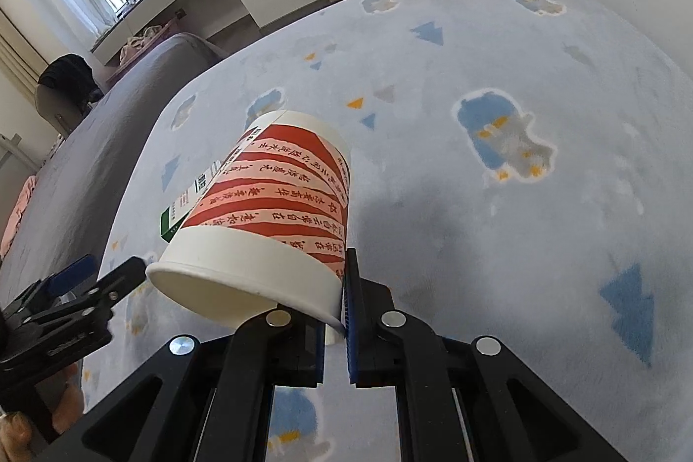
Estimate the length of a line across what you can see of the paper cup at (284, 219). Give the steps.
Real size ≈ 5.6 cm
Edge pixels: (188, 215), (346, 223)
Size in the image = sqrt((346 - 188)^2 + (223 - 215)^2) = 158 px
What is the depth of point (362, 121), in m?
0.239
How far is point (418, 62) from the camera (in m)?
0.255
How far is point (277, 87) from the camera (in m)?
0.334
